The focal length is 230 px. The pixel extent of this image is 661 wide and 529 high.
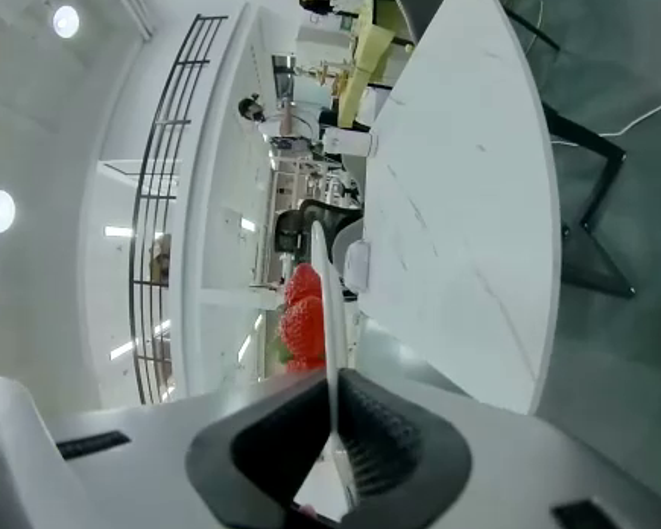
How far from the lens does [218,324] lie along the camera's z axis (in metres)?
3.963

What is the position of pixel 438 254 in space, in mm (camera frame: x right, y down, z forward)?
(186, -16, 373)

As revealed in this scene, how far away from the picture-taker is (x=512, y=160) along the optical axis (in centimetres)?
20.9

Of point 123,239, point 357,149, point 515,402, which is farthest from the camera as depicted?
point 123,239

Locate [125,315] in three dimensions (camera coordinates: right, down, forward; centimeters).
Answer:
(-490.4, 124.6, 440.2)

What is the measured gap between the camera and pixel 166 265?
10.855 feet

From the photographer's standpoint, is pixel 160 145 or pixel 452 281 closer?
pixel 452 281

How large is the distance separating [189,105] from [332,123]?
9.880ft

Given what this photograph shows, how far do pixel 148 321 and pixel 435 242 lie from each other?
447.3cm

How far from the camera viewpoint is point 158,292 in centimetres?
330.1

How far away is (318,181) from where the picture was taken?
3.587m

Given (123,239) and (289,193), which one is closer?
(289,193)

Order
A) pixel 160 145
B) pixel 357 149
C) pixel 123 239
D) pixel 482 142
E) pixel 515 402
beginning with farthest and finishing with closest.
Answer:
pixel 123 239, pixel 160 145, pixel 357 149, pixel 482 142, pixel 515 402

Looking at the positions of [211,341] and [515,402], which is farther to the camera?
[211,341]

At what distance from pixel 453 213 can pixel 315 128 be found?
92.06 inches

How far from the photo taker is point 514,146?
205 millimetres

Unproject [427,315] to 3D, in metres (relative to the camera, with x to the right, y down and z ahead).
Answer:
(0.175, 0.093, 0.392)

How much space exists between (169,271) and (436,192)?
369.2 centimetres

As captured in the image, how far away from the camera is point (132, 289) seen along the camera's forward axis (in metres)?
3.155

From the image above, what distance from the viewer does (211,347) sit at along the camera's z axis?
146.21 inches

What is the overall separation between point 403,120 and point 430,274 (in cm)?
42.8

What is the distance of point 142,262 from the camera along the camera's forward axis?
323.0 cm

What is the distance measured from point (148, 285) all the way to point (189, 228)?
1.265 metres
